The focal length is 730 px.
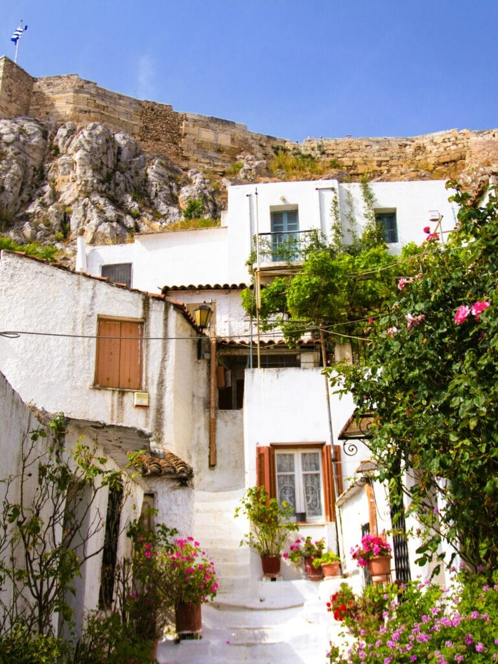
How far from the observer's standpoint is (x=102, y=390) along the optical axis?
14.0 metres

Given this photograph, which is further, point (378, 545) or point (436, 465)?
point (378, 545)

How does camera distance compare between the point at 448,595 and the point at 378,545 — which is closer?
the point at 448,595

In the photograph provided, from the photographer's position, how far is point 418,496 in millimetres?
6551

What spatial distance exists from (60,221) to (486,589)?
25760mm

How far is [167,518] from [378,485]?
3347mm

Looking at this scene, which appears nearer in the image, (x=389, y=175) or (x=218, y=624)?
(x=218, y=624)

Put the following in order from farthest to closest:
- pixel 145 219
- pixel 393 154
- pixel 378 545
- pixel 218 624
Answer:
pixel 393 154 → pixel 145 219 → pixel 218 624 → pixel 378 545

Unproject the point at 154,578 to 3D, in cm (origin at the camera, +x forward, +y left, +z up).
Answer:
(920, 119, -312)

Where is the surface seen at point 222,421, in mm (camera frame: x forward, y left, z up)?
(15875, 572, -1956)

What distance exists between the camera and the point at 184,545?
10.2m

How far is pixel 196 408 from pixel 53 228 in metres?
15.4

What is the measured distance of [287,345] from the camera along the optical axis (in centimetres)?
1697

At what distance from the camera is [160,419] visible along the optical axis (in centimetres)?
1418

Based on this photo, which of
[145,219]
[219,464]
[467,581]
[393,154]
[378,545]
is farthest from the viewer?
[393,154]

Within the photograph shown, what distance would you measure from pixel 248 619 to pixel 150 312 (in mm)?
6727

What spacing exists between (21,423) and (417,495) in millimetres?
3557

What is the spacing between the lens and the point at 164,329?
15.0 metres

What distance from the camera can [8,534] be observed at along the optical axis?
6.13 meters

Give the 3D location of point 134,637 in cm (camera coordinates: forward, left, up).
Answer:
(794, 125, -333)

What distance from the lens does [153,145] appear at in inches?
1497

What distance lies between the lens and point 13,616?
6082 millimetres

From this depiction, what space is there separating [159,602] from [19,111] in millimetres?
33472
